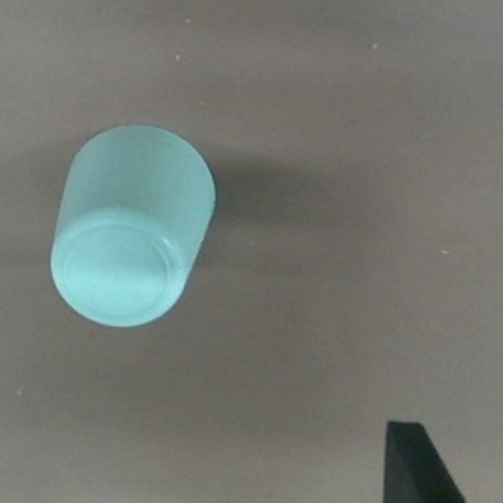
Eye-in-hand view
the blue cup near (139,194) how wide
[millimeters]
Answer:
Roughly 62 mm.
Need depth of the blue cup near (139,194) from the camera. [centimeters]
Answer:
Roughly 30.9 cm.
